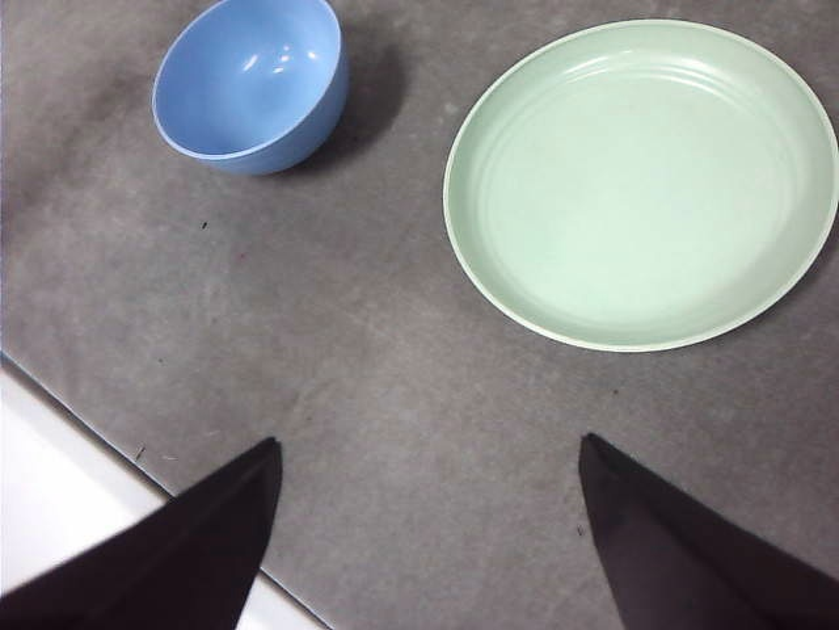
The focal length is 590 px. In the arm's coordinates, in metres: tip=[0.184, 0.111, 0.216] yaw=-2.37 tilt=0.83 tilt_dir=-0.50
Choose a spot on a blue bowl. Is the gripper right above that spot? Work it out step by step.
Blue bowl: pixel (249, 97)
Going straight down, the gripper lands at: (552, 525)
Error right in the picture ≈ -0.192 m
Error up in the picture ≈ 0.294 m
Picture right, in the arm's axes = (cos(yaw), sin(yaw)) = (cos(-2.37), sin(-2.37)) = (-0.717, -0.697)
Picture up, in the arm's axes = (-sin(yaw), cos(yaw)) = (0.697, -0.717)
Move = error right × picture right + error up × picture up = -0.192 × (-0.717, -0.697) + 0.294 × (0.697, -0.717) = (0.343, -0.077) m
Target = tip + move = (0.184, 0.111) + (0.343, -0.077) = (0.527, 0.034) m
Length of the move = √(0.343² + (-0.077)²) = 0.352 m
Lined up (within 0.02 m)? 0.352 ≥ 0.02, so no
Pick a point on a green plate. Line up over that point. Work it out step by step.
Green plate: pixel (643, 184)
Going straight down, the gripper lands at: (552, 525)
Error right in the picture ≈ 0.066 m
Error up in the picture ≈ 0.180 m
Picture right, in the arm's axes = (cos(yaw), sin(yaw)) = (cos(-2.37), sin(-2.37)) = (-0.717, -0.697)
Picture up, in the arm's axes = (-sin(yaw), cos(yaw)) = (0.697, -0.717)
Move = error right × picture right + error up × picture up = 0.066 × (-0.717, -0.697) + 0.180 × (0.697, -0.717) = (0.078, -0.175) m
Target = tip + move = (0.184, 0.111) + (0.078, -0.175) = (0.262, -0.064) m
Length of the move = √(0.078² + (-0.175)²) = 0.192 m
Lined up to begin with (within 0.02 m)? 0.192 ≥ 0.02, so no
